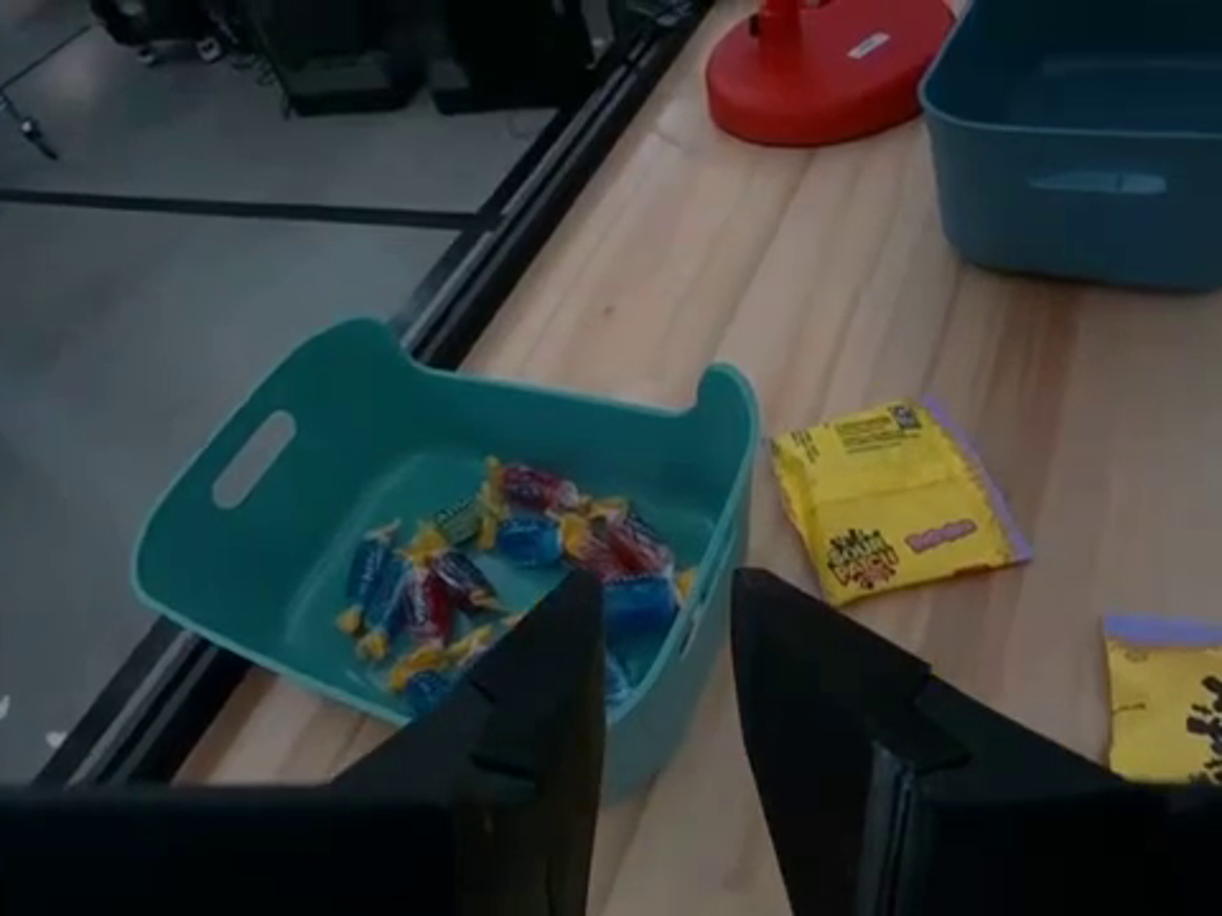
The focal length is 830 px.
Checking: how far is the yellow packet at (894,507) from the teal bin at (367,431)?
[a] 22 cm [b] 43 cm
[a] 22 cm
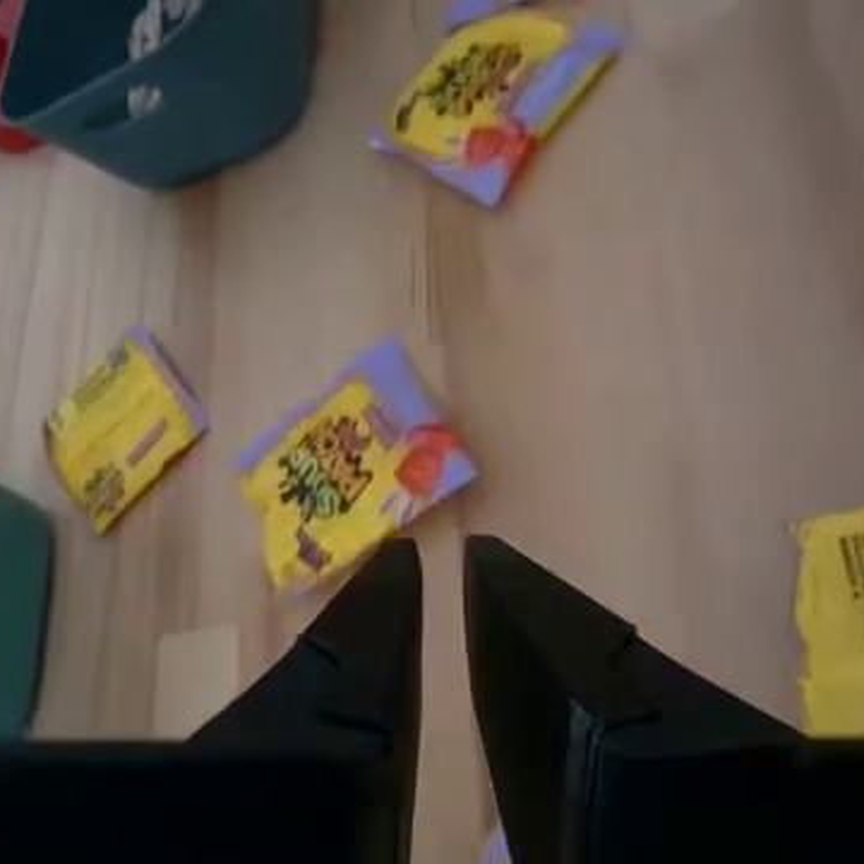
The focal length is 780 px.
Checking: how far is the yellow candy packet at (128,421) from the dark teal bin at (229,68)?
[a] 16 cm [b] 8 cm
[a] 16 cm
